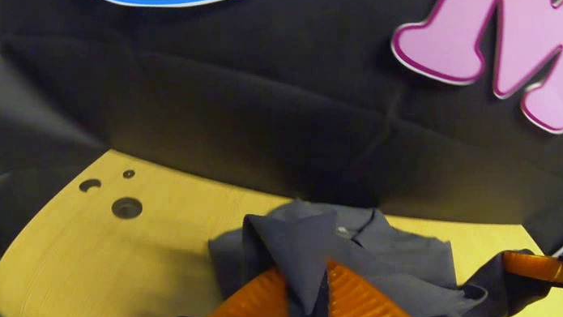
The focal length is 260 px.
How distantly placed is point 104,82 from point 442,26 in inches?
17.77

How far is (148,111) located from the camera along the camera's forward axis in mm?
342

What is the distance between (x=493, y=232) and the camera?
0.476 m

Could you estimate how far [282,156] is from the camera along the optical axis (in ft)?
1.244

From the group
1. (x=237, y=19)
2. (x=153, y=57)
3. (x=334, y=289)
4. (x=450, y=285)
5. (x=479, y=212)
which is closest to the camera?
(x=334, y=289)

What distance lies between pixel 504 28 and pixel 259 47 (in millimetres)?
284

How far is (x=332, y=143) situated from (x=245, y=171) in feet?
0.507

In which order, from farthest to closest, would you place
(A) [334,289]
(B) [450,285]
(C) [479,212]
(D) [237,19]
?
(C) [479,212], (B) [450,285], (D) [237,19], (A) [334,289]

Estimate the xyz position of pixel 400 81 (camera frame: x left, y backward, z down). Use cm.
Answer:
(-13.2, -25.7, -9.8)

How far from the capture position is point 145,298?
252 mm

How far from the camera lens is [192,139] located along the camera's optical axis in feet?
1.236

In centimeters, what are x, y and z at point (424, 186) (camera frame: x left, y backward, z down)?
(-24.6, -39.9, 5.7)

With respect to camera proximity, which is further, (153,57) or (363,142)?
(363,142)

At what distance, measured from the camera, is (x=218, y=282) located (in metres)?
0.307

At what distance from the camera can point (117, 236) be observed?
329mm

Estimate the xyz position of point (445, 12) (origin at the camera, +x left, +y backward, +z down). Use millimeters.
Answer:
(-165, -187, -171)

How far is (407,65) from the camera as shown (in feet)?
0.774

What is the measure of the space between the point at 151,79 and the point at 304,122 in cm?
21.6

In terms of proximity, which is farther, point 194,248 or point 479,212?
point 479,212

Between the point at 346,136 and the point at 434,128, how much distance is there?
12.2cm

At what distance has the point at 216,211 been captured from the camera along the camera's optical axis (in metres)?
0.429

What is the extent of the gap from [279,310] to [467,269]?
50.1 cm

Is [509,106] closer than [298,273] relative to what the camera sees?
No
